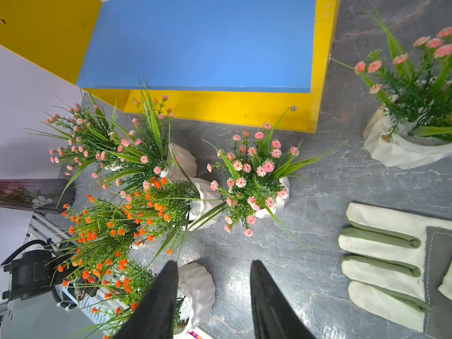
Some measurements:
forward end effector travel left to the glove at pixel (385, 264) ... 11.2 cm
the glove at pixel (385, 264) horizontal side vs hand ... Right
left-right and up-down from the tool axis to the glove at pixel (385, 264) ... Right: 23.2 cm / down: 13.8 cm
